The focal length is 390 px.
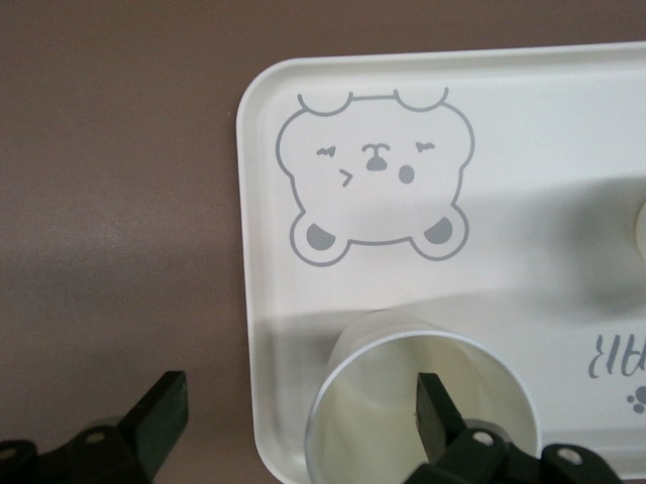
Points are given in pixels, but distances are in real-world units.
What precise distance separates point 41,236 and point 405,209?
0.645ft

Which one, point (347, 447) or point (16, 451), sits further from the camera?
point (347, 447)

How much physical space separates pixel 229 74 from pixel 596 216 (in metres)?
0.21

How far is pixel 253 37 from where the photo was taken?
0.21 metres

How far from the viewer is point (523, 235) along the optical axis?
20.7 centimetres

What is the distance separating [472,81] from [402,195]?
2.77 inches

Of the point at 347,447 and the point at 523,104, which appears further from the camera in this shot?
the point at 523,104

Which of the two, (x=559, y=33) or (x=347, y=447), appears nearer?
(x=347, y=447)

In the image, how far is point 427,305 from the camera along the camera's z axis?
0.21 metres

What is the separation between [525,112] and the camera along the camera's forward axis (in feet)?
0.67

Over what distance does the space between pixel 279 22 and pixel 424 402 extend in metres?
0.20

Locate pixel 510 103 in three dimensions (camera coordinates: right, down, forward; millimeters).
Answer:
(97, -75, 205)

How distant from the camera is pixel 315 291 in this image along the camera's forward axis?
0.681 ft

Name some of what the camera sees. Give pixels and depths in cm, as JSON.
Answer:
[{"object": "tray", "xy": [260, 253], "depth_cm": 20.6}]

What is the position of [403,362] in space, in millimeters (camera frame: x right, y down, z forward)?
(41, 62, 208)

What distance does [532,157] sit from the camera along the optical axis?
0.675ft

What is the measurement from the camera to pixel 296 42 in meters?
0.21

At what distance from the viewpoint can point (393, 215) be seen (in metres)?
0.21
